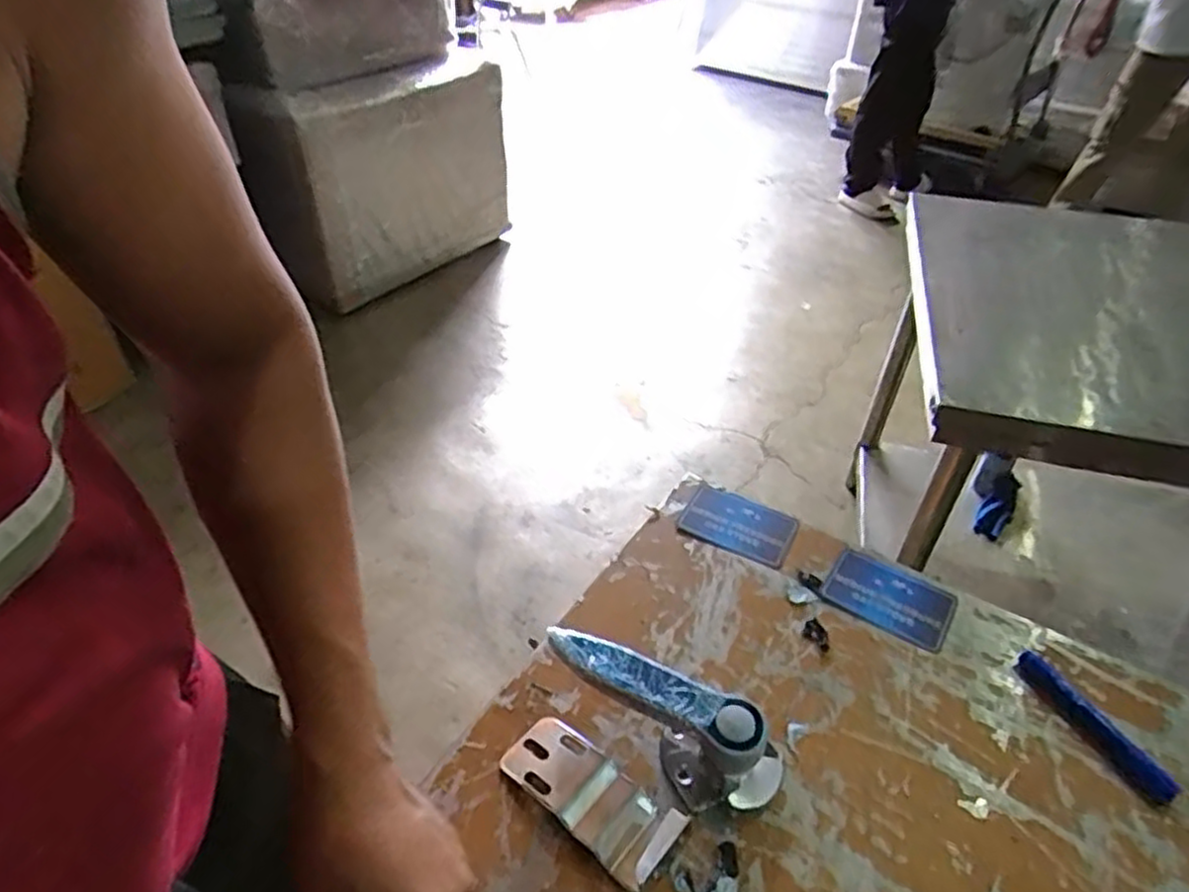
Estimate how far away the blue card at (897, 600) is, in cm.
67.6
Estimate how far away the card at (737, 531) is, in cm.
74.6
